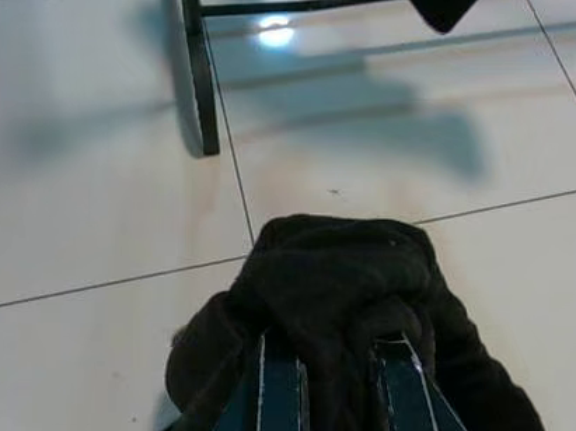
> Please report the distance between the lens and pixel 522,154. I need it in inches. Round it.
36 inches
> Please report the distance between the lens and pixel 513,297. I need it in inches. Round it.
32 inches
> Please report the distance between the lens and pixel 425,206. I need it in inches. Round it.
34 inches
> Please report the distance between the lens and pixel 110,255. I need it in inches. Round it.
33 inches
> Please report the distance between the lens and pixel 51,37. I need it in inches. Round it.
39 inches
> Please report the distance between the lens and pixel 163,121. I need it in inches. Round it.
36 inches
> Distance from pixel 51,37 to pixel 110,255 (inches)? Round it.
17 inches
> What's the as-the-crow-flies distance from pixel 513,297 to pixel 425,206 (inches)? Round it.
7 inches
